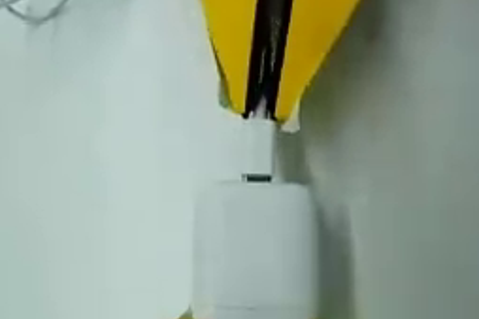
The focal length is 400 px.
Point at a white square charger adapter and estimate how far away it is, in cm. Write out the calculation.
Location: (257, 227)
Opposite edges: (195, 254), (317, 254)
Apparent span = 317 - 195 = 122 px
True span: about 3.3 cm
Depth = focal length * true span / apparent span = 400 * 3.3 / 122 = 10.8 cm
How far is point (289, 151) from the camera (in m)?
0.144
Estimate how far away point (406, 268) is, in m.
0.127
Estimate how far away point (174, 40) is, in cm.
16.3
